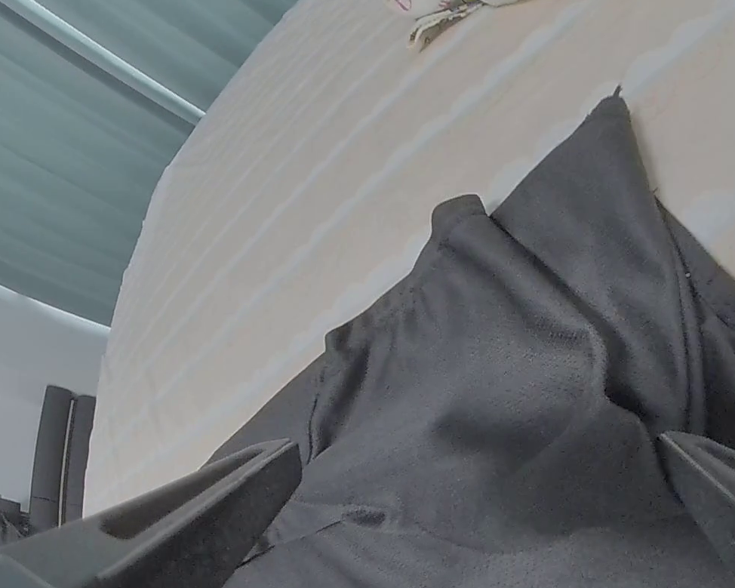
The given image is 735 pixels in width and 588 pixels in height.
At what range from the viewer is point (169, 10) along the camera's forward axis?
114.4 cm

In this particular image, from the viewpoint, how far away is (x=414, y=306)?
18.1cm

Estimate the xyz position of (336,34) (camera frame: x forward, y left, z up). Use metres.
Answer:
(0.484, 0.059, 0.355)

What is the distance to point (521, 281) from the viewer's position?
132mm

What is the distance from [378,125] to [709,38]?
0.747ft

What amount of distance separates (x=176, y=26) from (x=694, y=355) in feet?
5.476

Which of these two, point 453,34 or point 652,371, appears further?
point 453,34

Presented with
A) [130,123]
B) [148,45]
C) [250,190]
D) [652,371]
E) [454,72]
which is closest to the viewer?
[652,371]

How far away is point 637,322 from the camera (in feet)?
0.332

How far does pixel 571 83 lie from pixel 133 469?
637 millimetres

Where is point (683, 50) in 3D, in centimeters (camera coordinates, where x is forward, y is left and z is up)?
(11.7, -13.7, 11.0)

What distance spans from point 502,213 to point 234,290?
0.298m

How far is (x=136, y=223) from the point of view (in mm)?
1843

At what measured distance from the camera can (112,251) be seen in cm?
195.8

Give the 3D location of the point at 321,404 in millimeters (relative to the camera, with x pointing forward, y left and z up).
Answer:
(198, 24, -55)

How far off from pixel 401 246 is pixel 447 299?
62mm

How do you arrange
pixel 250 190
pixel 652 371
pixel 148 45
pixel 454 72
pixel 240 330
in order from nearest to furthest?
pixel 652 371 < pixel 454 72 < pixel 240 330 < pixel 250 190 < pixel 148 45

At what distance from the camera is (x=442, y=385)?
14.6 centimetres

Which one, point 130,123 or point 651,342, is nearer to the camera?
point 651,342

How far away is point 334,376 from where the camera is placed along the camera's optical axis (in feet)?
0.647

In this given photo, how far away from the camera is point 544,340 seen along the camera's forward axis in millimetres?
117

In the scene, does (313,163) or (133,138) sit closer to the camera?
(313,163)

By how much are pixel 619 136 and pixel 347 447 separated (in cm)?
16.9
